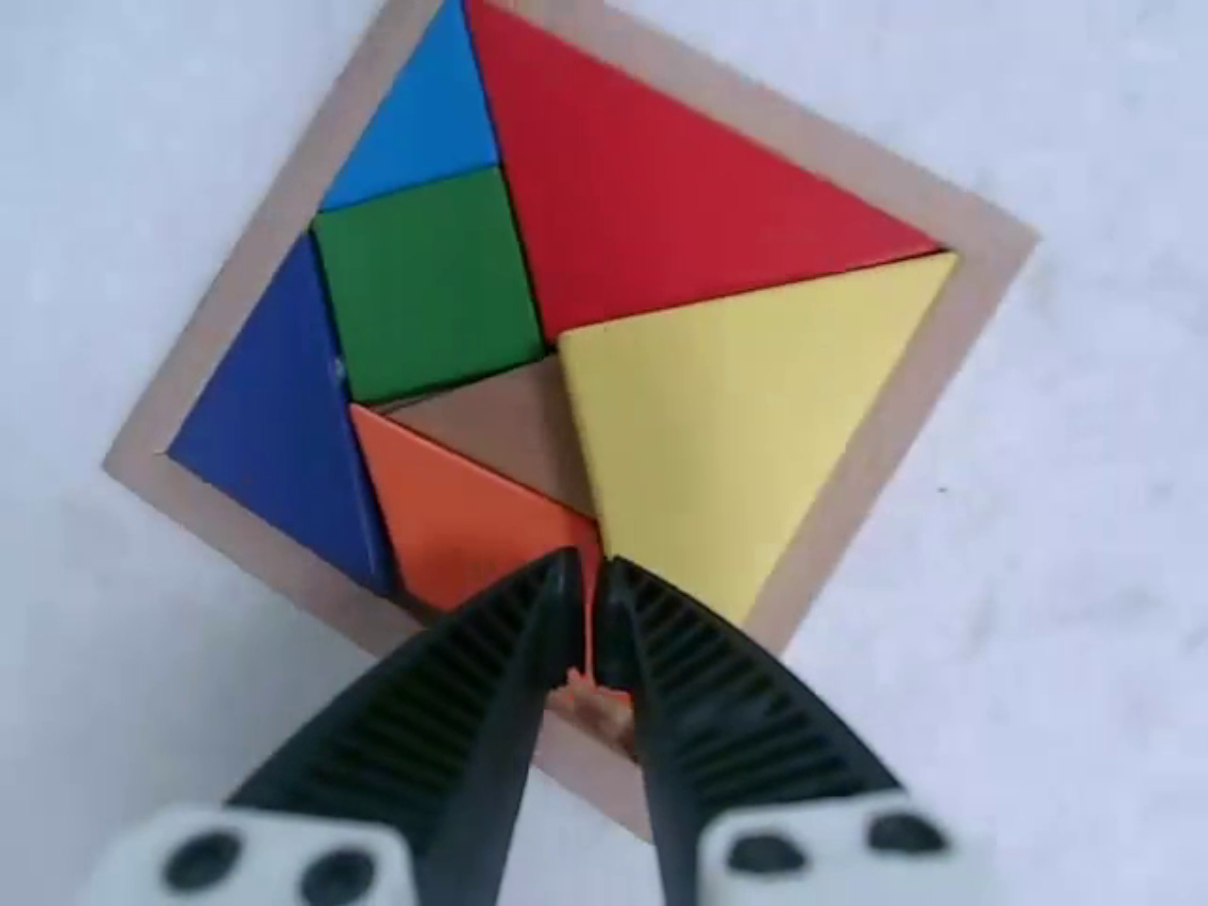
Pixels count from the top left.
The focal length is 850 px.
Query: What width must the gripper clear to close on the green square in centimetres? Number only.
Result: 3.6
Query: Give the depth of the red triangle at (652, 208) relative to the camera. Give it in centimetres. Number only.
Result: 15.3
